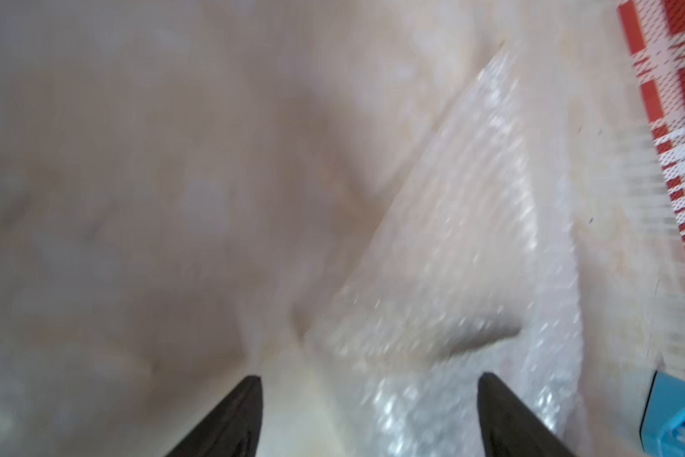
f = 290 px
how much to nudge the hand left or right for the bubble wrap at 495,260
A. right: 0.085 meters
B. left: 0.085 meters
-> A. right: 0.085 meters
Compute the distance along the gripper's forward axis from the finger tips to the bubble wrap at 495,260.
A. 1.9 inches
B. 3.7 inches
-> B. 3.7 inches
